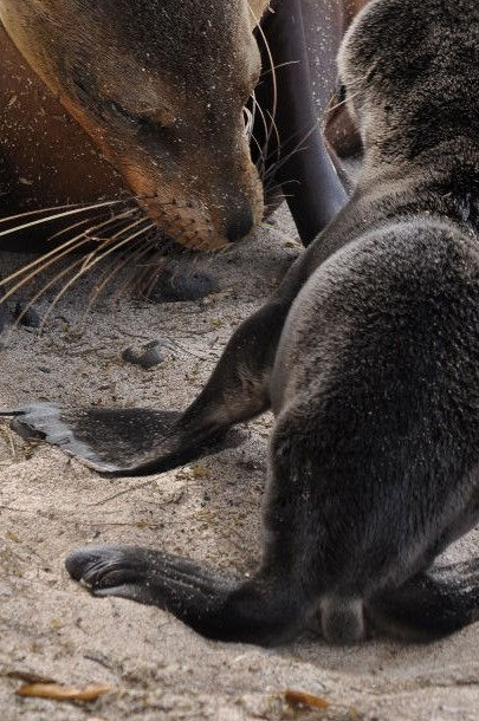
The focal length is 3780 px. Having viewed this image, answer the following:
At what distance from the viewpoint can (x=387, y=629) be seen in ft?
18.9

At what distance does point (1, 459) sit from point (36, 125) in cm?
149

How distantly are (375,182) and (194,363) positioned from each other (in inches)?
49.7

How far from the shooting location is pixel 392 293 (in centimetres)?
566

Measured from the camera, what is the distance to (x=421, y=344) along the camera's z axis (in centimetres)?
555

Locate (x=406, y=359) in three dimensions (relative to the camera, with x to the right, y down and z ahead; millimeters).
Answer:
(244, -1, 5535)

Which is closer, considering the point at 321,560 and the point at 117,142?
the point at 321,560

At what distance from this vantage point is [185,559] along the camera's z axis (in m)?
5.93

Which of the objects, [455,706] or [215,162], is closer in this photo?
[455,706]

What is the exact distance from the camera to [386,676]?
5.57m

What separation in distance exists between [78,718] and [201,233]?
5.58 ft

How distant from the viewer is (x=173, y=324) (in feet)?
26.8

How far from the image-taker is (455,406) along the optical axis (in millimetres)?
5563

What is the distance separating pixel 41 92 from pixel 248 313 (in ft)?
2.25

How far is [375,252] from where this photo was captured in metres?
5.83

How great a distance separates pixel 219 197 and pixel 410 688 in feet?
4.92

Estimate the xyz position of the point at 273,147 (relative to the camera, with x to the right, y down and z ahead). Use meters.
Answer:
(0.08, -0.48, 8.51)

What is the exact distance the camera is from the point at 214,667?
552 centimetres

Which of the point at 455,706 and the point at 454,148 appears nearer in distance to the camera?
the point at 455,706

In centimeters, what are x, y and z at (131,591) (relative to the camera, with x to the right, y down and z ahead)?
(-16, 35, 579)

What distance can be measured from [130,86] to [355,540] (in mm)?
1263
